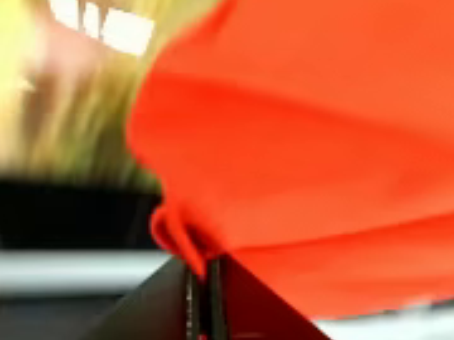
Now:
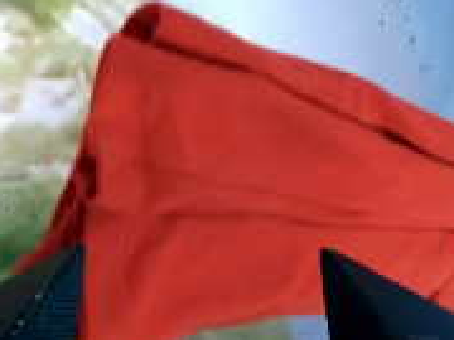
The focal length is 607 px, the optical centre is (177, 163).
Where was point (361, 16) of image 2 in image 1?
out of view
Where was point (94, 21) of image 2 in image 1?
out of view
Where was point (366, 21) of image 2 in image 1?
out of view
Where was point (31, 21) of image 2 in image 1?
out of view
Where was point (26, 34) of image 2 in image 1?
out of view
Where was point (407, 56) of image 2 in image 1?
out of view
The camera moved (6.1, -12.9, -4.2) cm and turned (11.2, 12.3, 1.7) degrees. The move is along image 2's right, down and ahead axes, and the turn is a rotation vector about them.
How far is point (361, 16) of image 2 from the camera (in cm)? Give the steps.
In image 1: out of view, so can't triangulate
Depth ≈ 29.5 cm
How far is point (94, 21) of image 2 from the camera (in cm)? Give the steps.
In image 1: out of view, so can't triangulate
Depth ≈ 19.7 cm
